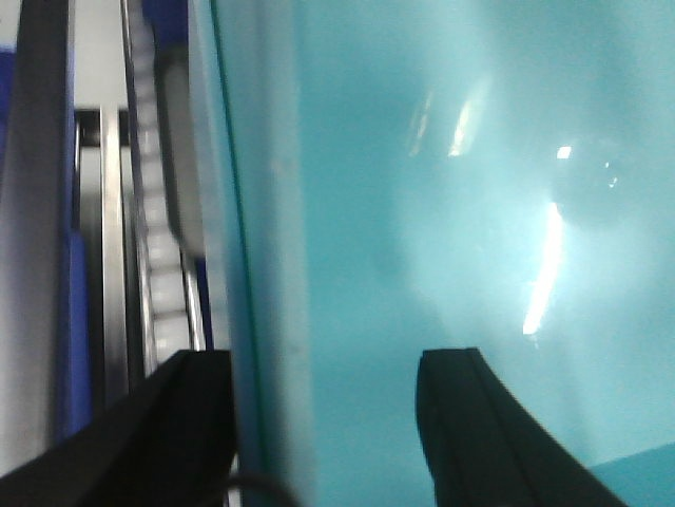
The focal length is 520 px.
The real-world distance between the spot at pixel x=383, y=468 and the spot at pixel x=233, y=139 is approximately 14.9 centimeters.
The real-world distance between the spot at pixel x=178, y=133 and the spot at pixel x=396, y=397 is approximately 29.9 centimeters.
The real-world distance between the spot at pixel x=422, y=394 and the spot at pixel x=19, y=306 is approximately 27.8 centimeters.
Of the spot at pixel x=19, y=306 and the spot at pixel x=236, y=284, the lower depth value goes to the spot at pixel x=236, y=284.
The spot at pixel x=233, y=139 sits 10.5 centimeters from the camera.
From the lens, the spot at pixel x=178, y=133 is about 42.1 centimeters away.
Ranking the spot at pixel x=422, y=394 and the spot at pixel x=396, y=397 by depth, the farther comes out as the spot at pixel x=396, y=397.
